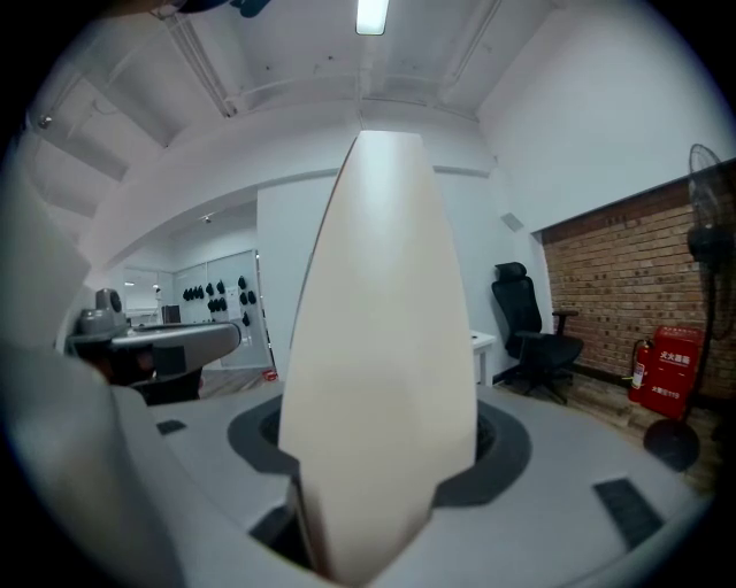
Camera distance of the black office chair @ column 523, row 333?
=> That's 39.9 inches.
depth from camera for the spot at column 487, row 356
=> I'd estimate 32.2 inches.
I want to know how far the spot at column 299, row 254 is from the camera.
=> That's 50.0 inches.
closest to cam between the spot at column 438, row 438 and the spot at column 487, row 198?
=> the spot at column 438, row 438
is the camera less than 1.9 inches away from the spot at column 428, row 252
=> no
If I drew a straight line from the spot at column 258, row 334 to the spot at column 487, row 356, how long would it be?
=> ~149.3 inches
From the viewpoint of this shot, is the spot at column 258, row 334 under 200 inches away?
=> yes
